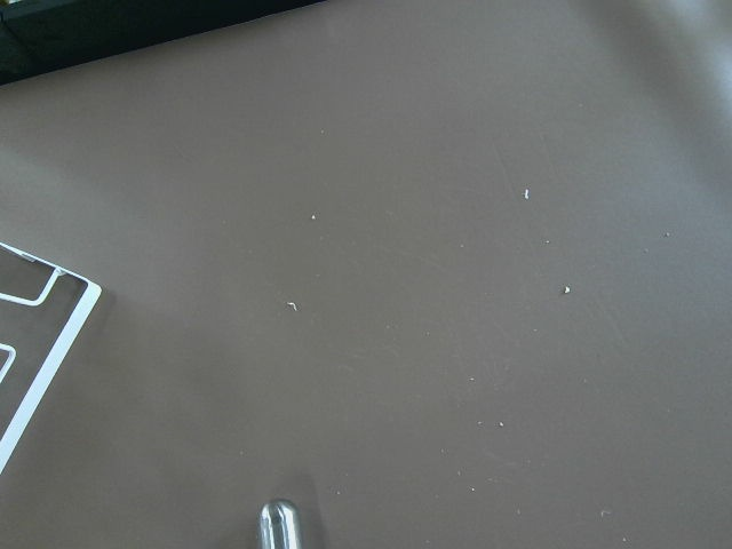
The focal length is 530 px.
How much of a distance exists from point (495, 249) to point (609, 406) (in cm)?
11.9

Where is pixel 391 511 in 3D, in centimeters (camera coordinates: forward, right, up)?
(30.7, 1.4, -13.5)

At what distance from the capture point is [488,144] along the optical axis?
37.8 centimetres

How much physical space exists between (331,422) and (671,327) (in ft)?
0.729

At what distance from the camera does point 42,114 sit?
394mm

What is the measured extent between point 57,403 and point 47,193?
0.148m

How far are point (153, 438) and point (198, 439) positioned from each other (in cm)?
2.7

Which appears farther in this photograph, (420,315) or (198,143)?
(198,143)

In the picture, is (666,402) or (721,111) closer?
(666,402)

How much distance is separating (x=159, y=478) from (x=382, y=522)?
0.134m

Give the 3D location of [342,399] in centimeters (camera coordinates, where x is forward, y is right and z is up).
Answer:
(32.7, -1.5, -7.5)

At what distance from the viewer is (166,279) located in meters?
0.353

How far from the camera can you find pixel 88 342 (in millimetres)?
342

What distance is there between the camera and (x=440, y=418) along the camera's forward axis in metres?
0.322

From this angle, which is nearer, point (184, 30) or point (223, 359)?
point (223, 359)

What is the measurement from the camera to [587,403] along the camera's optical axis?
32.3 cm

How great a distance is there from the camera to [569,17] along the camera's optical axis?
1.344 ft

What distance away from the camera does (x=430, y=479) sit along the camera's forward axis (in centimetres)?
31.2

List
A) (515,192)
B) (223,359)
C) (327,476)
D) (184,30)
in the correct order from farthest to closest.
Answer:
(184,30), (515,192), (223,359), (327,476)

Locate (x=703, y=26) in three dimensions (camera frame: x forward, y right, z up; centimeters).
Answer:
(40.4, 25.8, 19.2)

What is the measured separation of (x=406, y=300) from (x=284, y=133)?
152 mm

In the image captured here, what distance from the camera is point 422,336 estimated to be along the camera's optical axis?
33.8 cm

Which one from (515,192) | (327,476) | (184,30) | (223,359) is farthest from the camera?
(184,30)
